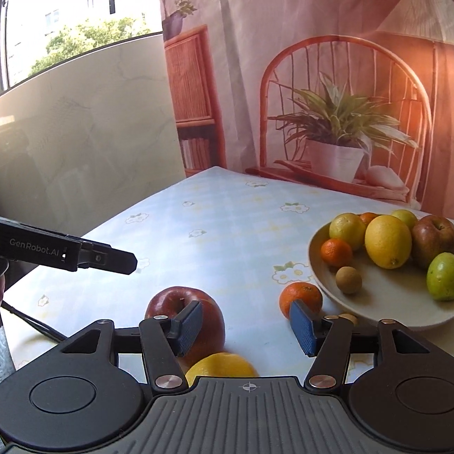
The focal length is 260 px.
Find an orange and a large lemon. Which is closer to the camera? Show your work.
Orange: pixel (306, 292), depth ≈ 21.8 cm
Large lemon: pixel (387, 235), depth ≈ 24.3 cm
Compare the depths: 21.8 < 24.3
Closer: orange
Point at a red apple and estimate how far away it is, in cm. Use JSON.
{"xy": [433, 234], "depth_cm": 22.6}
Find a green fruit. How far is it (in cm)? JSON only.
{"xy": [445, 279], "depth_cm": 19.5}
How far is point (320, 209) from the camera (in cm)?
41.2
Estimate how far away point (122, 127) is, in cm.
86.4
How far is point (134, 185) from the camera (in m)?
1.00
